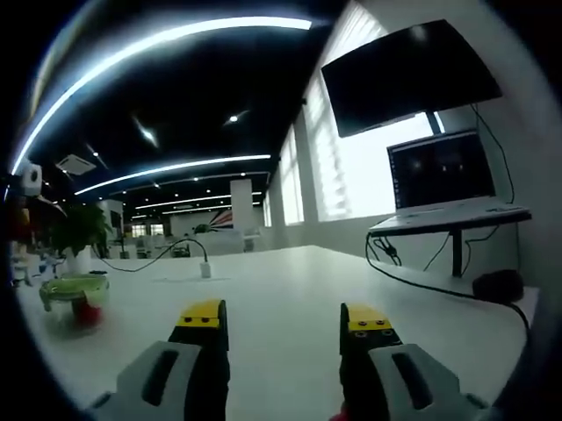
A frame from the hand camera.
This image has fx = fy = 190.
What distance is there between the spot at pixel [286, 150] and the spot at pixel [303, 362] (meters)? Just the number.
3.98
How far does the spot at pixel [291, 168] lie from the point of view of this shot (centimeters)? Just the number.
360
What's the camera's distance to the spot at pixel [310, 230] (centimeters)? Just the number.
259
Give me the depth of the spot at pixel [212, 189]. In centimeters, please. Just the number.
536
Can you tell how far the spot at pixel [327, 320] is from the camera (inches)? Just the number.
9
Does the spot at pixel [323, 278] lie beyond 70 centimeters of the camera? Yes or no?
No
